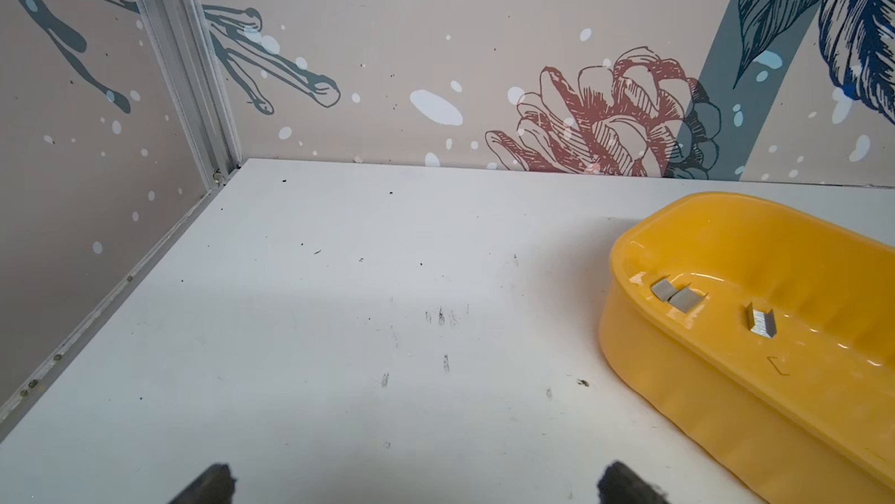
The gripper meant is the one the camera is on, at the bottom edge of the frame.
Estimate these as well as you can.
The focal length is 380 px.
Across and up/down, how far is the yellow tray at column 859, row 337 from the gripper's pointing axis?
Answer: Right 28.4cm / down 5.7cm
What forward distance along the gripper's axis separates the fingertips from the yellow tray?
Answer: 12.8cm
